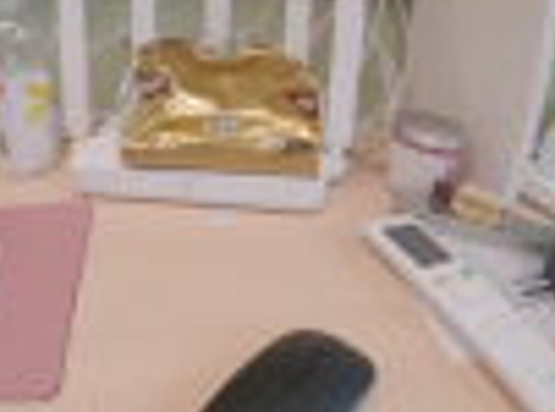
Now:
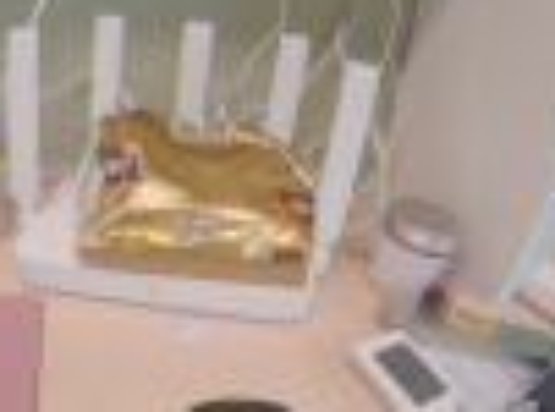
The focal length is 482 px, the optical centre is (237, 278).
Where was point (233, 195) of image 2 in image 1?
[249, 99]
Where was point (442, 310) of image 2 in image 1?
[452, 204]
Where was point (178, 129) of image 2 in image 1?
[202, 52]
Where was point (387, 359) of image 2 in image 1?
[396, 235]
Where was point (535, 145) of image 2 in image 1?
[518, 48]
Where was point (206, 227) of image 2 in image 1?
[228, 127]
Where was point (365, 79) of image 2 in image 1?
[354, 0]
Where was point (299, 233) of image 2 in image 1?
[308, 127]
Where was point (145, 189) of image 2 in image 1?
[176, 101]
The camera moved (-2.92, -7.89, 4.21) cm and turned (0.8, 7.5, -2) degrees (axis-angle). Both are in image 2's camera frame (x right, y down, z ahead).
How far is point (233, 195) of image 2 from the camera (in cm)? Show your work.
In image 1: (249, 99)
Lens distortion: too large to triangulate
Estimated depth: about 31.2 cm
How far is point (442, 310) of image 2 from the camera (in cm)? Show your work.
In image 1: (452, 204)
Lens distortion: too large to triangulate
Estimated depth: about 35.6 cm
